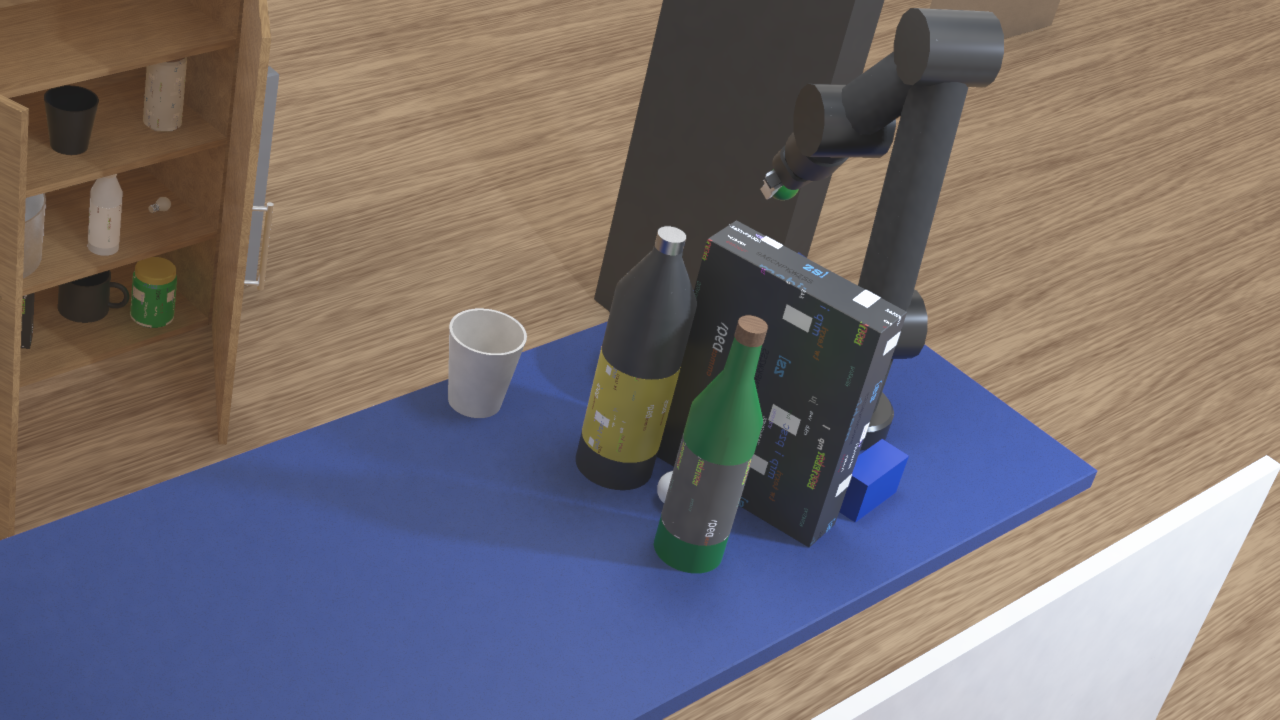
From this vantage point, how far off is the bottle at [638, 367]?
2.16 m
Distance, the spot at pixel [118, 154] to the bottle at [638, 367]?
1.60 m
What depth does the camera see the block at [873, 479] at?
2.28 m
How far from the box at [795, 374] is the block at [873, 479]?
0.19 m
